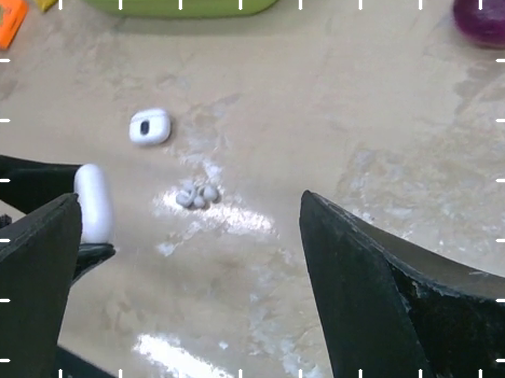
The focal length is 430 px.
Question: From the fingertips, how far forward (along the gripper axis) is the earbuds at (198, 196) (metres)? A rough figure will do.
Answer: approximately 0.18 m

